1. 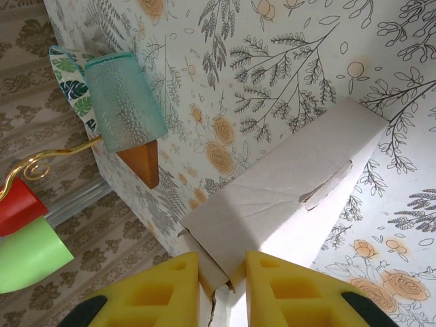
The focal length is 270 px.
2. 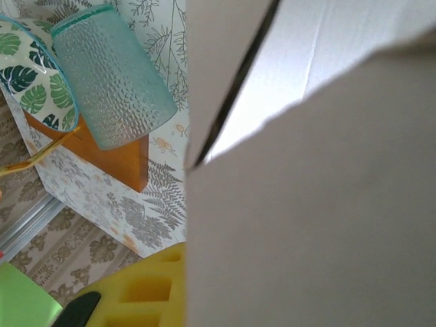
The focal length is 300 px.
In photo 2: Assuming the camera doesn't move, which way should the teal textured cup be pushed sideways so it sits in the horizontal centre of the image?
right
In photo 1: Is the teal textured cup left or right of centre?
left
